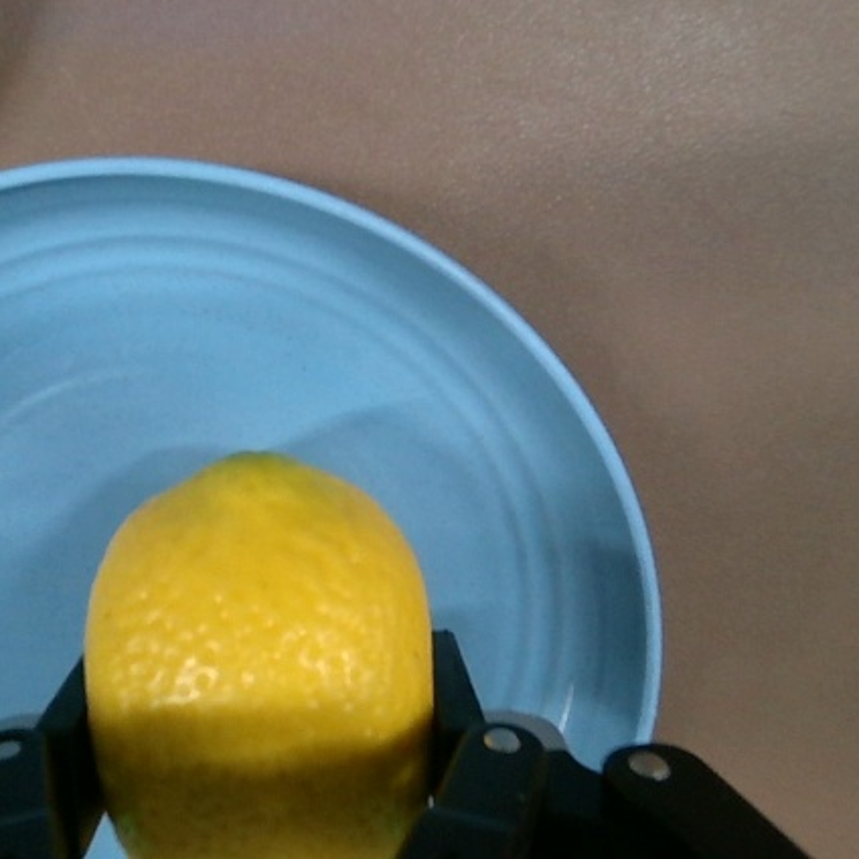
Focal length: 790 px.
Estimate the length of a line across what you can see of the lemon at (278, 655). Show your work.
Actual size: about 5.2 cm
Endpoints: (86, 655), (430, 655)
Size in the image = 430 - 86 = 344 px
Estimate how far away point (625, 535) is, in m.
0.145
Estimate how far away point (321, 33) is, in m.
0.149
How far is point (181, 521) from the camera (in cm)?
11.9
